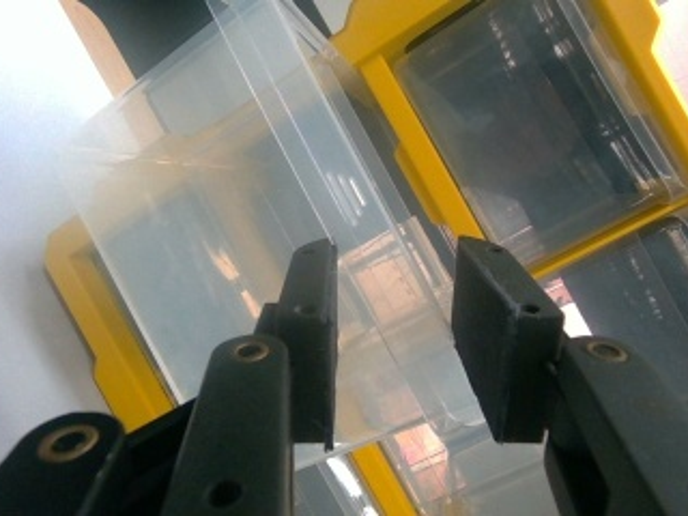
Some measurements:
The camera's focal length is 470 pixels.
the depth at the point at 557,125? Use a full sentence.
The scene depth at the point at 557,125 is 20.3 centimeters.

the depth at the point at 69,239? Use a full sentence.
The scene depth at the point at 69,239 is 25.0 centimeters.

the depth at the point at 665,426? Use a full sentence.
The scene depth at the point at 665,426 is 5.4 centimeters.

